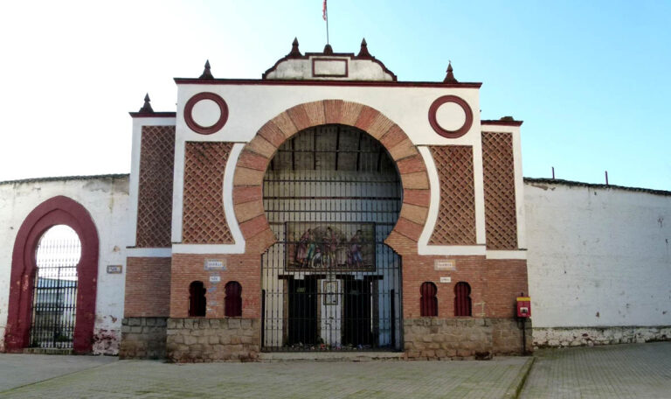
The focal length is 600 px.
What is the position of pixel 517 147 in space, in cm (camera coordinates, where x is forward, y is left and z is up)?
(1345, -408, 117)

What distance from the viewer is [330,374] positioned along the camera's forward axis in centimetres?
990

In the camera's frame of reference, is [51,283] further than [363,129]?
Yes

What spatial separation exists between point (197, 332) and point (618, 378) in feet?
25.2

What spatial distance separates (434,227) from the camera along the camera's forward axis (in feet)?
41.2

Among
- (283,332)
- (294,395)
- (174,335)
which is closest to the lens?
(294,395)

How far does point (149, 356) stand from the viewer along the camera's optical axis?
12711mm

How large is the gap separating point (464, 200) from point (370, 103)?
290cm

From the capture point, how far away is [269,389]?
827 centimetres

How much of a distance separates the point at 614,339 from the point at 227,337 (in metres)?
9.55

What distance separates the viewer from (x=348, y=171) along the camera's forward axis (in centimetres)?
1498

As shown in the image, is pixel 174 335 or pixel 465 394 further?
pixel 174 335

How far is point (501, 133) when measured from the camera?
44.2 ft

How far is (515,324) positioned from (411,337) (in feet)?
8.10

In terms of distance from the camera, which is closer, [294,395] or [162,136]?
[294,395]

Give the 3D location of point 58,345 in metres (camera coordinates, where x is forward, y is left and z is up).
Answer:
(14.14, 6.52, -3.43)

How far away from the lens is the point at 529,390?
858 cm

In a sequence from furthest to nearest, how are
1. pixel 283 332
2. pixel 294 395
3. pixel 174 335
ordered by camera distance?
1. pixel 283 332
2. pixel 174 335
3. pixel 294 395

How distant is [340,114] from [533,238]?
584 centimetres

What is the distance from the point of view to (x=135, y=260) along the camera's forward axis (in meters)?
13.0

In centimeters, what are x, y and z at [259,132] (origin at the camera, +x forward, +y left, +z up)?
(1276, 163, 142)

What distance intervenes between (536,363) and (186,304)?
7.03 meters

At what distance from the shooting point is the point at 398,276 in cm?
1303
